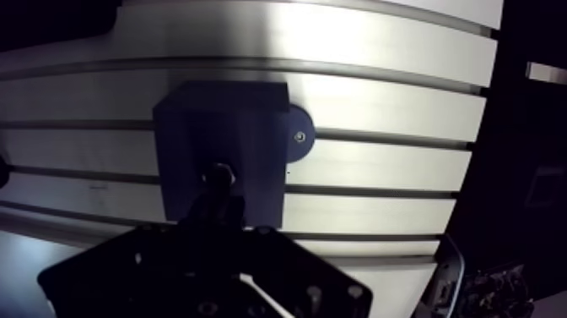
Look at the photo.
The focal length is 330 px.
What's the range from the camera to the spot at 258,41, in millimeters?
approx. 211 mm
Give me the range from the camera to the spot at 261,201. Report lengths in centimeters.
approx. 18.9 cm
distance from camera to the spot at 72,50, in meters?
approx. 0.208 m
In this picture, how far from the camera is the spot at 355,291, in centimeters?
approx. 9.2 cm
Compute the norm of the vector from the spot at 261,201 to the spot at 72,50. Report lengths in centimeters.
approx. 19.3 cm
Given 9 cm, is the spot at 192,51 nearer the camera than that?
no
